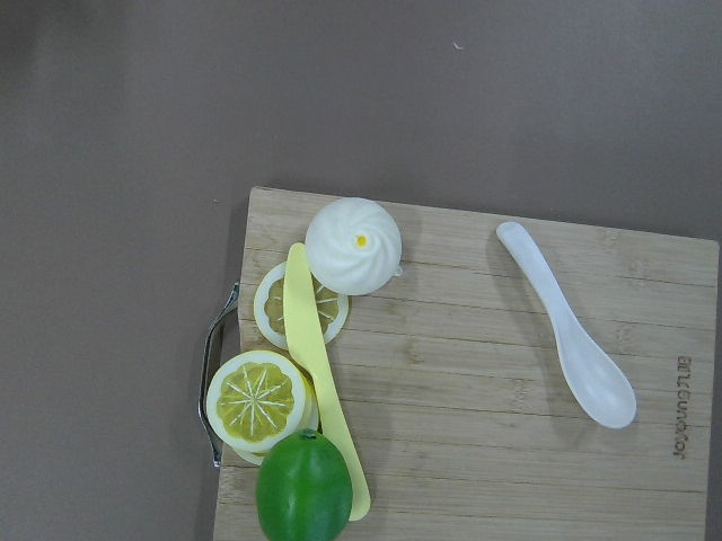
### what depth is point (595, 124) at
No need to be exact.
382 millimeters

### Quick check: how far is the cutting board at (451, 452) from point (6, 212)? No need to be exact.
324 millimeters

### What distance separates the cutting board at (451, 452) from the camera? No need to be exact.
342 millimeters

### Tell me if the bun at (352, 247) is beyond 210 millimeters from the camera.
yes

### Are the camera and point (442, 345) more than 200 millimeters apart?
yes

